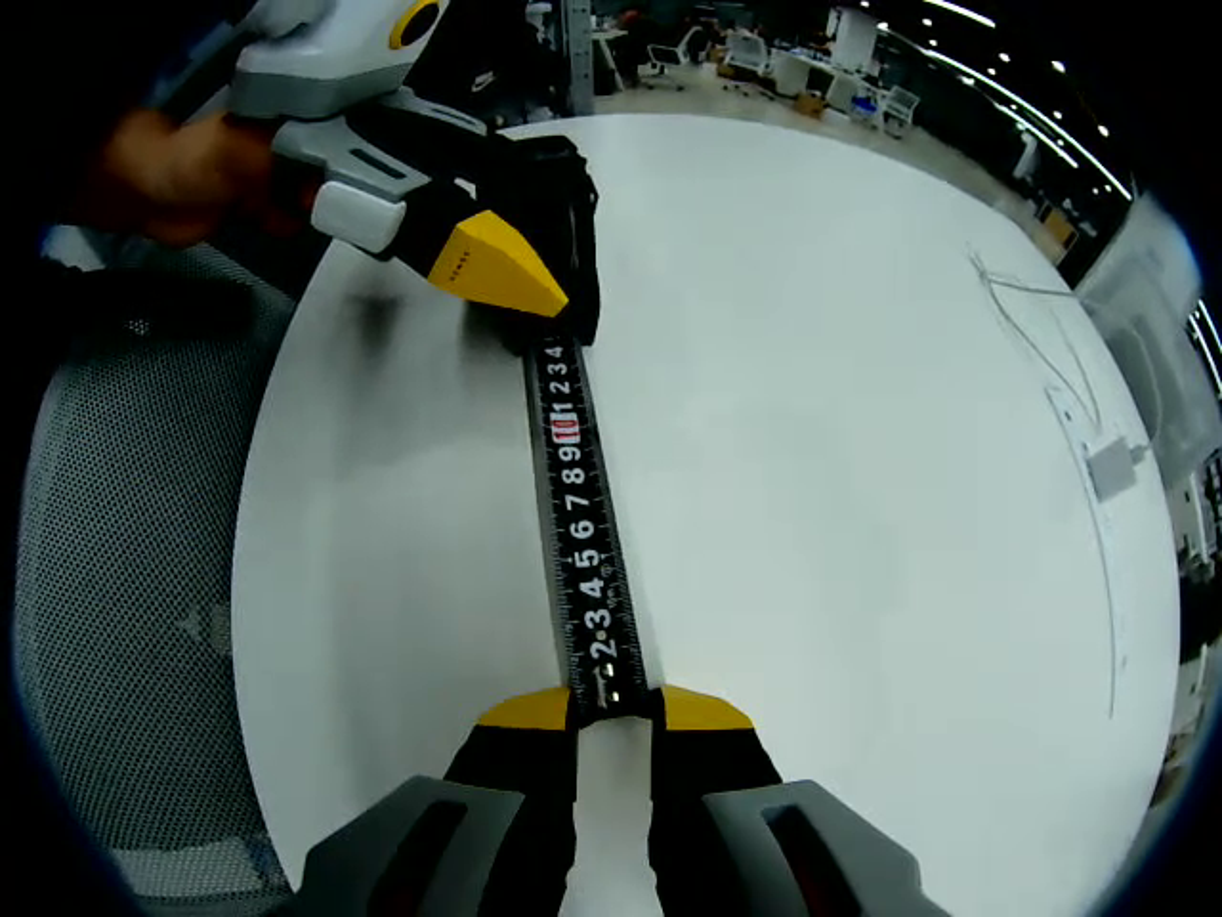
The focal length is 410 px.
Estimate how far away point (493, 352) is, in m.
0.169
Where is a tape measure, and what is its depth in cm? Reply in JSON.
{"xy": [592, 600], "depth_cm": 11.6}
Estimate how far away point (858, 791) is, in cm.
10.2
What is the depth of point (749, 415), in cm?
15.6
